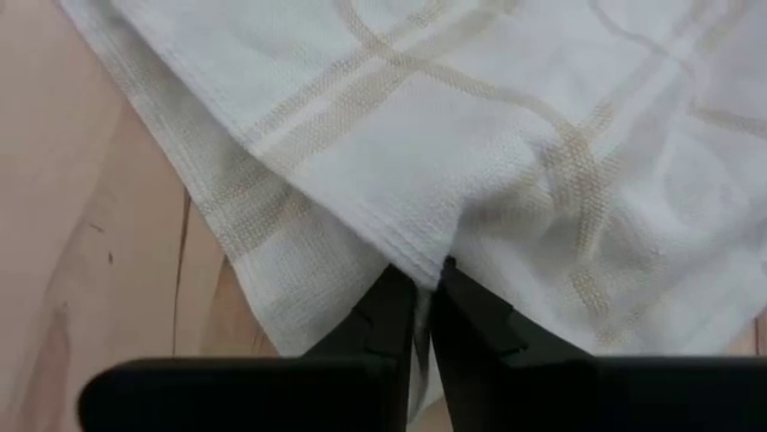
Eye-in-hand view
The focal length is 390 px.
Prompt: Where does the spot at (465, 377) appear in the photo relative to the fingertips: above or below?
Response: The spot at (465, 377) appears below the fingertips in the photo.

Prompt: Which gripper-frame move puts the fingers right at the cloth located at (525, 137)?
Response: 3.1 cm right, 3.8 cm up and 1.5 cm forward, gripper frame.

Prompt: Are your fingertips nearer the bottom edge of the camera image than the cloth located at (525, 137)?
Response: Yes.

